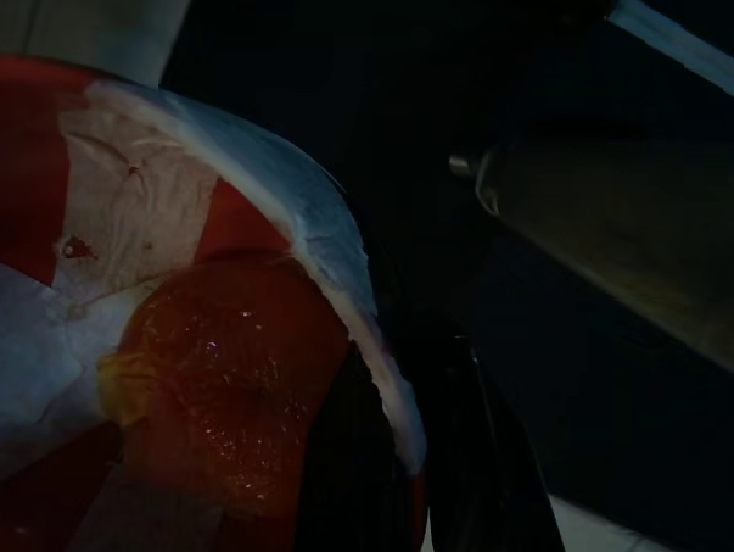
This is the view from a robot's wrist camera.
Estimate the camera's range to the surface at x=169, y=447. Measure in millimeters. A rough figure will do. Just the number.
Answer: 115
What's the distance from my viewpoint to the surface at x=164, y=374 in millimeters? A rough figure will do. Just the number.
Answer: 116
I'd like to know the distance between the surface at x=231, y=375 and the surface at x=222, y=334. Measure in millimeters. A rough figure will do. Just the number.
Answer: 9
